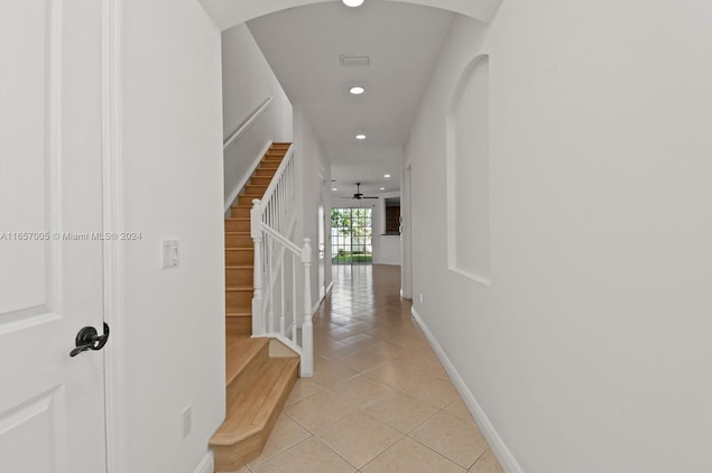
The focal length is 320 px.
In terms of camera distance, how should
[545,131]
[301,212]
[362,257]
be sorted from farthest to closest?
[362,257]
[301,212]
[545,131]

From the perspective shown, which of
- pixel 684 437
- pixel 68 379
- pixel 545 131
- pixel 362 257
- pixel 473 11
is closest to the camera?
pixel 684 437

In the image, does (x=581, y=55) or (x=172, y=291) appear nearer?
(x=581, y=55)

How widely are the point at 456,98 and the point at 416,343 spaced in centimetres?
245

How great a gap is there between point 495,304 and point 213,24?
2.10 m

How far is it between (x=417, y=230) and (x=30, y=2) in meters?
3.84

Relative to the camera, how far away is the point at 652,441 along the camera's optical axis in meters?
0.82

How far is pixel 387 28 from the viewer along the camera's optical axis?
97.3 inches

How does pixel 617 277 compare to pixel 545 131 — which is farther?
pixel 545 131

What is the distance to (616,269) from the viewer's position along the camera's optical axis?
0.92m

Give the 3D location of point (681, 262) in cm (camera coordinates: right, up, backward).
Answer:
(75, -6, -74)

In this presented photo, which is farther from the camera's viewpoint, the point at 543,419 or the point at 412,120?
the point at 412,120

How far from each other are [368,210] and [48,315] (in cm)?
1244

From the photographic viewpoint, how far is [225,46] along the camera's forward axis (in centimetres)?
384

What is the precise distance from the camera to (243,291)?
9.37 feet

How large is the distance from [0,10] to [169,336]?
109cm

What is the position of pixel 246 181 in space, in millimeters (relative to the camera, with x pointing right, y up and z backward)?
(-1562, 789, -4573)

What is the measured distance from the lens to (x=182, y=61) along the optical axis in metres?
1.38

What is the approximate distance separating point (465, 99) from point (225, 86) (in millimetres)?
2947

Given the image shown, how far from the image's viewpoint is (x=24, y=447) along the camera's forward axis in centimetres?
78

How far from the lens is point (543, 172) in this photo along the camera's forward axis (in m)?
1.28

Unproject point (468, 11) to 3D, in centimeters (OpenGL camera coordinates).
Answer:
(60, 120, -171)

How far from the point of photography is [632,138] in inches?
33.6
